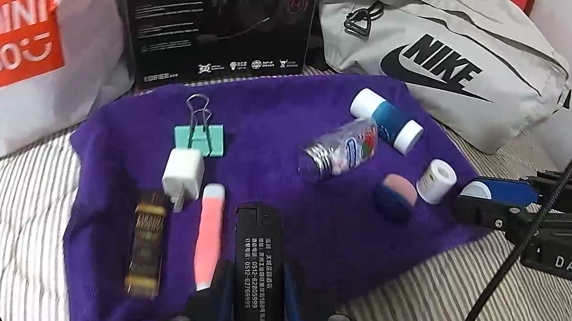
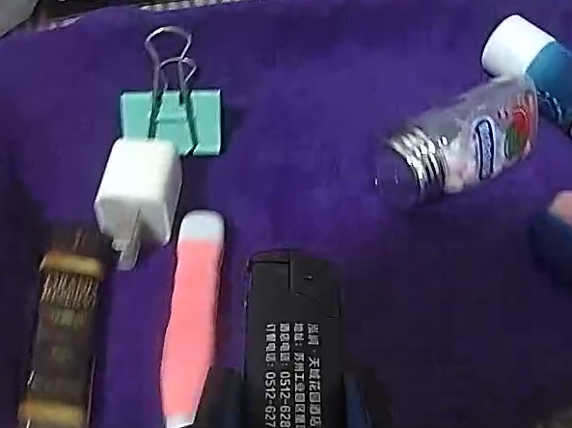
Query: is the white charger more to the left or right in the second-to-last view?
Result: left
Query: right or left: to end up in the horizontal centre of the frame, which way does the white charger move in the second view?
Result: right
